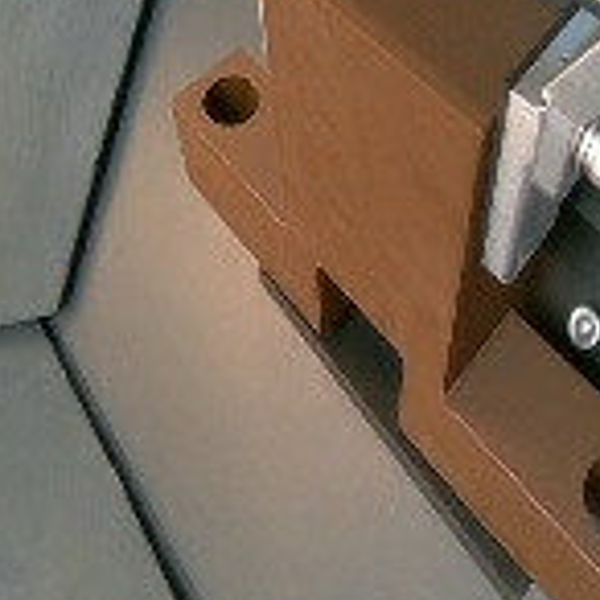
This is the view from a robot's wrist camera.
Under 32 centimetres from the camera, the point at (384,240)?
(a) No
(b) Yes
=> b
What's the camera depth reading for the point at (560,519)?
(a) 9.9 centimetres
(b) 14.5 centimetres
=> b
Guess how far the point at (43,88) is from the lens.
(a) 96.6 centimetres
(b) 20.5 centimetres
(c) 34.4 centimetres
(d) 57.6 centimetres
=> c
